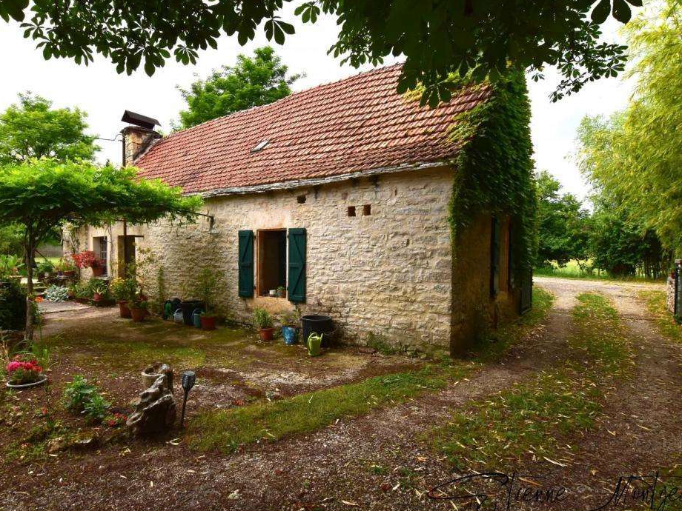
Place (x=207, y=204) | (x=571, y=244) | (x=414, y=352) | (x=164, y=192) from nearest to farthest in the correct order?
(x=414, y=352) → (x=164, y=192) → (x=207, y=204) → (x=571, y=244)

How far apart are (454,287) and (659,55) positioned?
6.59 m

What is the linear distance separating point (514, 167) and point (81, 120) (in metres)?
18.6

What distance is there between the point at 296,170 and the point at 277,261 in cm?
241

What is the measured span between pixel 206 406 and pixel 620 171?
12.4 meters

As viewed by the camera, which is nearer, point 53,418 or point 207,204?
point 53,418

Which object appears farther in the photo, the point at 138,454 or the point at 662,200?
the point at 662,200

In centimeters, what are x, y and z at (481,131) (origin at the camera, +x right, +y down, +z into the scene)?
(221, -197, 662)

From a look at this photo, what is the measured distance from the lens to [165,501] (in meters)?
2.71

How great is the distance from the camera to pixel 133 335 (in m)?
7.81

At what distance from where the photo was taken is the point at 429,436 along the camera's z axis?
387 centimetres

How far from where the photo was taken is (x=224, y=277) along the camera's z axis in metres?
9.04

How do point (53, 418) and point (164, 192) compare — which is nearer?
point (53, 418)

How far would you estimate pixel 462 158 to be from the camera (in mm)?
6212

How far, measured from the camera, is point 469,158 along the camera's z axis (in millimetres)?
6389

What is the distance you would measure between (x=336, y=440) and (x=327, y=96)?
27.8 feet

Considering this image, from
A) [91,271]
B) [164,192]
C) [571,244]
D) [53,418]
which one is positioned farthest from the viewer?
[571,244]

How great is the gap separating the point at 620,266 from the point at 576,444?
67.1 feet

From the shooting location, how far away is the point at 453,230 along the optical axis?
634 cm

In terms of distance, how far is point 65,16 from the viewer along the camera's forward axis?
333 cm

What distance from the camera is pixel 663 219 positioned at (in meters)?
9.30

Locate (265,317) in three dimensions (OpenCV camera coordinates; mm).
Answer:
(-1560, 1268, 7912)

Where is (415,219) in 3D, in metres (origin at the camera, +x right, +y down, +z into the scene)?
(1.20, -0.59, 6.71)
